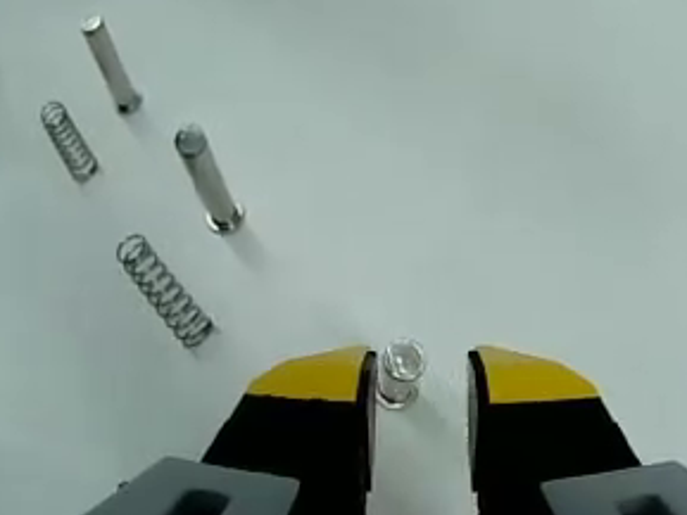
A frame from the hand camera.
The 3D distance between the leaning pin at pixel [402, 373] and pixel [402, 1] comes to 238 mm.
The 3D distance between pixel [227, 48] and pixel [424, 105] comes to 118 mm.
The 3D distance between pixel [177, 266] and pixel [474, 91] comes to 170 mm.
The 3D distance between pixel [379, 20] and pixel [134, 150] comes to 158 mm.
In camera coordinates, the leaning pin at pixel [402, 373] has a depth of 134 mm.
The range from the camera to pixel [379, 20] is 271 mm.
Relative to the camera, pixel [424, 105] sits at a depth of 242 mm.
Pixel [177, 266] lies at roughly 210 mm from the camera.
